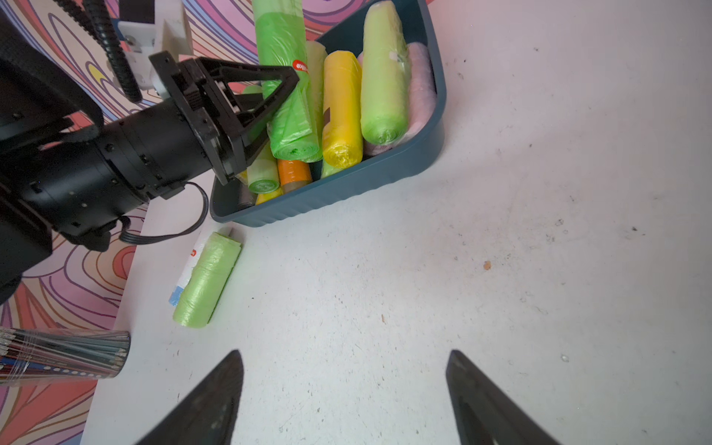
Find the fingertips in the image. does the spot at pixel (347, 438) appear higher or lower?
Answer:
lower
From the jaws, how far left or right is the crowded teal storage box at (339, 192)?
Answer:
0.008 m left
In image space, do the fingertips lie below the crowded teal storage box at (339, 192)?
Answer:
yes
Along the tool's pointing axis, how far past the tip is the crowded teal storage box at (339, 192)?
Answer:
0.221 m
